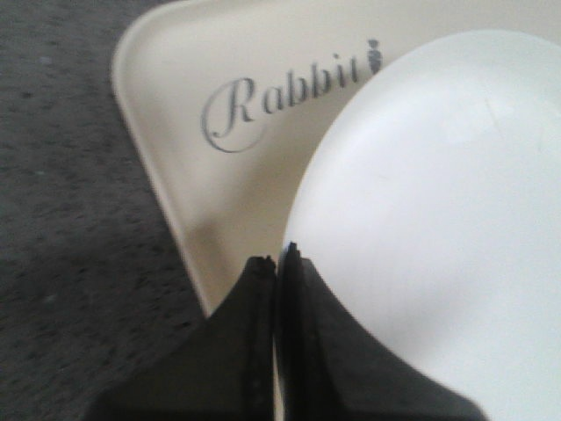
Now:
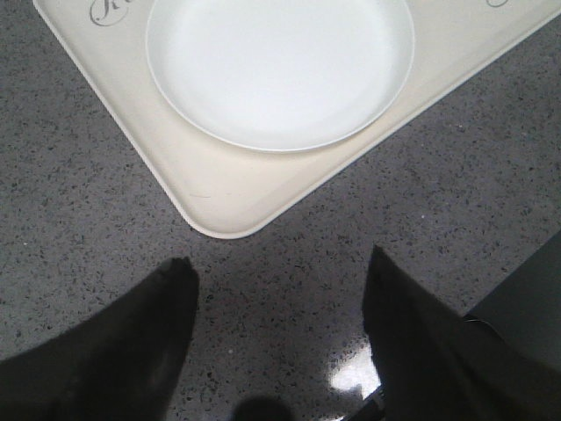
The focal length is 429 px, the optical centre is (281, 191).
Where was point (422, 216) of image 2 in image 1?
out of view
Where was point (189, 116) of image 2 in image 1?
hidden
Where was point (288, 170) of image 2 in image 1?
out of view
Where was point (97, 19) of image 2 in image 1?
[213, 135]
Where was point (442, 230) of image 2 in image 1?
out of view
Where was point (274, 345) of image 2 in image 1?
out of view
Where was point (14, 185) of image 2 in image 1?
out of view
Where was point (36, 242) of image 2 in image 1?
out of view
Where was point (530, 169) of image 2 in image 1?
out of view
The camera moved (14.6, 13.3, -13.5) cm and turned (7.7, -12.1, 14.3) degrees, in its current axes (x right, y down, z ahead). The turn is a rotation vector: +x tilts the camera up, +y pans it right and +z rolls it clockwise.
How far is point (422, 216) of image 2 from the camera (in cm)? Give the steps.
In image 1: out of view, so can't triangulate
Estimated depth: about 27.2 cm
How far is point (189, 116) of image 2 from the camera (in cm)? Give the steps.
In image 1: hidden, so can't triangulate
Estimated depth: about 28.5 cm
